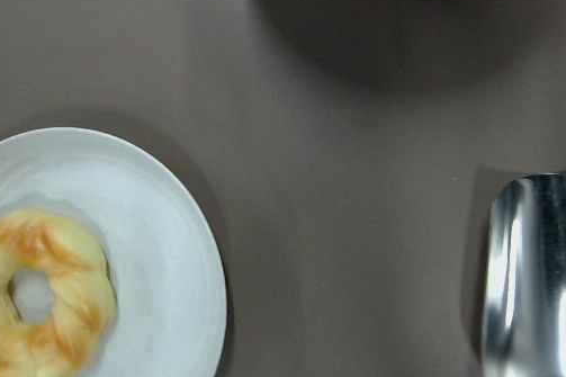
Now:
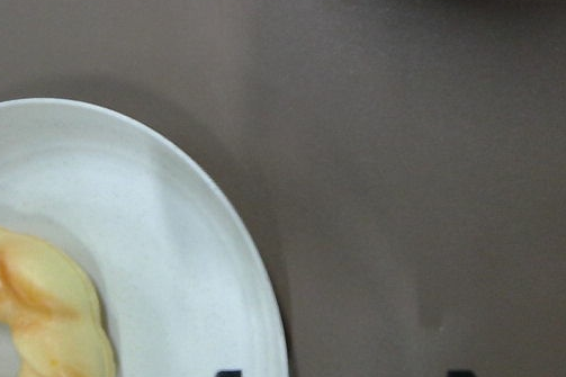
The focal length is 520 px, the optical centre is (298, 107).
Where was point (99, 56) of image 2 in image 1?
[111, 95]
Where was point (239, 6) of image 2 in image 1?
[208, 69]
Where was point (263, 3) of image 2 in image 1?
[225, 69]
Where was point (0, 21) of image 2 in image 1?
[40, 63]
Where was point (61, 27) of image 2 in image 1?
[84, 72]
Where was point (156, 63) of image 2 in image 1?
[151, 103]
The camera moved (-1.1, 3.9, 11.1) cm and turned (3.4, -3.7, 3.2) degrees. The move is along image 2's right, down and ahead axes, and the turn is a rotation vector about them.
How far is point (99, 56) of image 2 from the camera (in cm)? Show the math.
Same point in image 1: (111, 95)
Lens distortion: small
Corrected for the turn = (111, 95) rotated by (-3.4, 3.7, -3.2) degrees = (148, 135)
Parallax in y = 135 - 56 = 79 px
Pixels from centre = 135 - 107 = 28 px
Depth = (focal length * move down - pixels from centre * move ahead) / parallax = (520 * 3.9 - 28 * 11.1) / 79 = (2028 - 310.8) / 79 = 1717.2 / 79 = 21.7 cm
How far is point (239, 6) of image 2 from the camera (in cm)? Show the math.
Same point in image 1: (208, 69)
Lens distortion: small
Corrected for the turn = (208, 69) rotated by (-3.4, 3.7, -3.2) degrees = (241, 104)
Parallax in y = 104 - 6 = 98 px
Pixels from centre = 104 - 107 = -3 px
Depth = (focal length * move down - pixels from centre * move ahead) / parallax = (520 * 3.9 - (-3) * 11.1) / 98 = (2028 - (-33.3)) / 98 = 2061.3 / 98 = 21.0 cm
